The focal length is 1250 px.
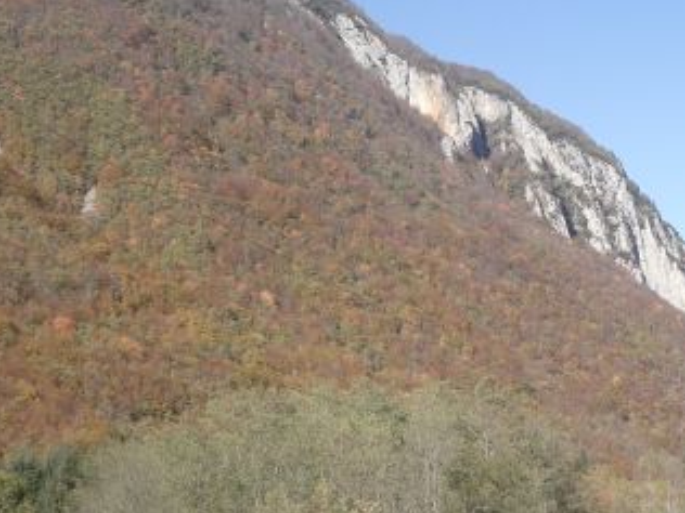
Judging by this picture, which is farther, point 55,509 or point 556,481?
point 55,509

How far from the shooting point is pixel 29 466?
7422cm

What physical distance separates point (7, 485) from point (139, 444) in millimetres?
9925

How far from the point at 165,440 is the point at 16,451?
19478 millimetres

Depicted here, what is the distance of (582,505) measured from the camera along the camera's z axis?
169 feet

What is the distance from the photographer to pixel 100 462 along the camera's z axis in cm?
6601

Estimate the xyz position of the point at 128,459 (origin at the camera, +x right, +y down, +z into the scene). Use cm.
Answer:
(-1033, 997, 6191)

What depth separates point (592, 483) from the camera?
2143 inches

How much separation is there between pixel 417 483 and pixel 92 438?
1334 inches

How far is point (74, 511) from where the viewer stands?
66598mm

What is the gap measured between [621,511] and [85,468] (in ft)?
94.7

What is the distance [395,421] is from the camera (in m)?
54.1

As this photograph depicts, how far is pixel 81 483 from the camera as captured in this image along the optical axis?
67.9 metres

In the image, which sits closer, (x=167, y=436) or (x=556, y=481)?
(x=556, y=481)

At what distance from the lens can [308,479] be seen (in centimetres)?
5117

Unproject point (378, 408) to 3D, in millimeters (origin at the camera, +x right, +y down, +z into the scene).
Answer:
(1656, 6943, 56853)

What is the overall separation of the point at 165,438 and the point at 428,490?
17913 millimetres

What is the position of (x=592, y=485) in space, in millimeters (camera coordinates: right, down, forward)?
(11049, 10171, 54042)

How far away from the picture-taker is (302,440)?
173ft

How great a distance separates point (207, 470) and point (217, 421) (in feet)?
22.4
